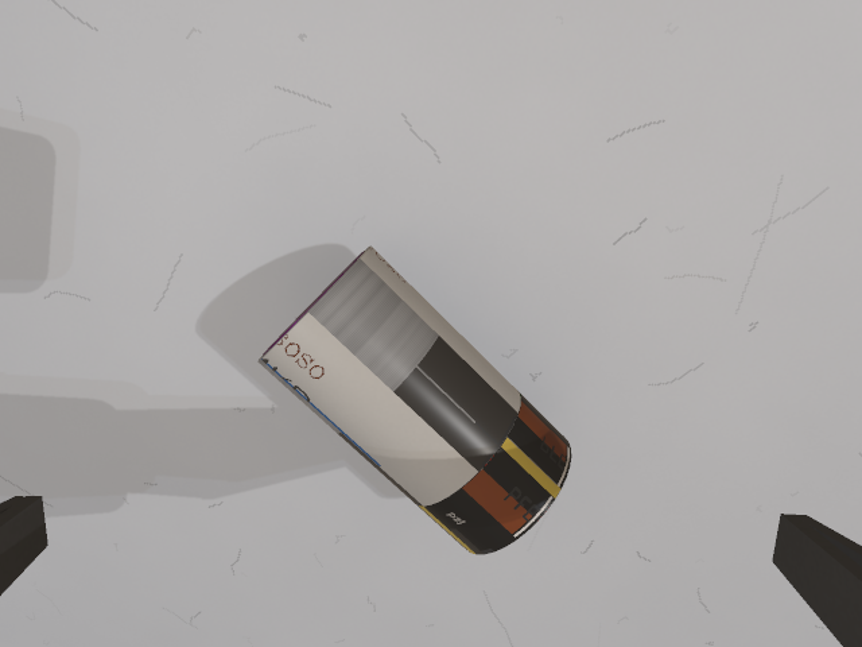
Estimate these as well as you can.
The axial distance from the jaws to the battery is 1.1 in.
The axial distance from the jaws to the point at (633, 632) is 2.5 in.
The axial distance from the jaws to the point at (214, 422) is 2.7 in.
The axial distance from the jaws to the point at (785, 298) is 1.9 in.
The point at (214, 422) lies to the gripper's left.
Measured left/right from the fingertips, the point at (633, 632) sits 2.3 in to the right.
